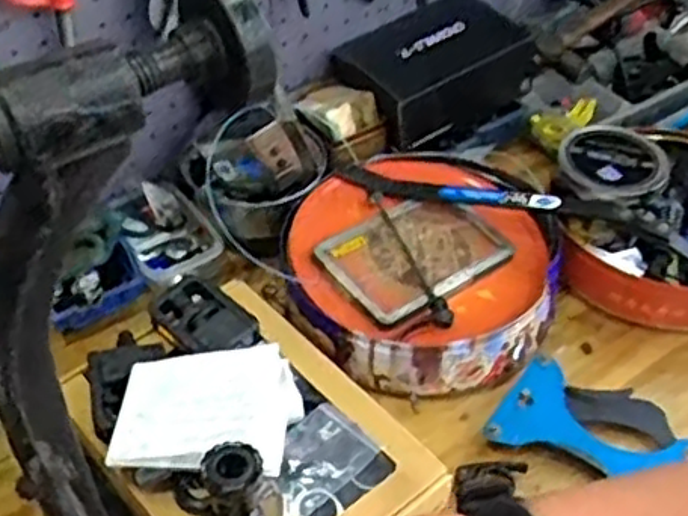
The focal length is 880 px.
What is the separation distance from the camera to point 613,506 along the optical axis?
315 mm

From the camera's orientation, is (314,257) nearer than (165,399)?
No

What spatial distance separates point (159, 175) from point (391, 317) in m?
0.345

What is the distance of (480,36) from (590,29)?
0.819 ft

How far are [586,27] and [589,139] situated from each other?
284 mm

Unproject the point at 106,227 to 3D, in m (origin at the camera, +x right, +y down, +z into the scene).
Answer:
(-0.258, -0.033, 0.955)

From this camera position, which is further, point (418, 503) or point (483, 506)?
point (418, 503)

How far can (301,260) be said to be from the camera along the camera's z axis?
2.949 ft

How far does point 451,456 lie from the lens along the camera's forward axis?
87.4 cm

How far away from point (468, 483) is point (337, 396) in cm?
14.7

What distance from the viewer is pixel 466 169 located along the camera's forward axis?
3.349 feet

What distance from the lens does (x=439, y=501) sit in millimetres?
739

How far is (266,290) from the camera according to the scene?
3.198ft

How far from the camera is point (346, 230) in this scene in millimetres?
928

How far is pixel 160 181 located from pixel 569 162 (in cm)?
47.2

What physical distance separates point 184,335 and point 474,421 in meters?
0.303

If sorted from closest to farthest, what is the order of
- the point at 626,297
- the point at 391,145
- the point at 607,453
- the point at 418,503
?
the point at 418,503 < the point at 607,453 < the point at 626,297 < the point at 391,145

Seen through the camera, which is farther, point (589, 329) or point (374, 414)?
point (589, 329)

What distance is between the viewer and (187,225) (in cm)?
102.4

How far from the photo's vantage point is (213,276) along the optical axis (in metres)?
1.020

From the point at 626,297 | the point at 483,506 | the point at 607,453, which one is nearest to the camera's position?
the point at 483,506

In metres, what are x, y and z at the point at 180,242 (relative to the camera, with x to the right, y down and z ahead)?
(-0.190, -0.018, 1.023)

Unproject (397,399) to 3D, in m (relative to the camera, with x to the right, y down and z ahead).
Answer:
(0.054, 0.142, 0.878)
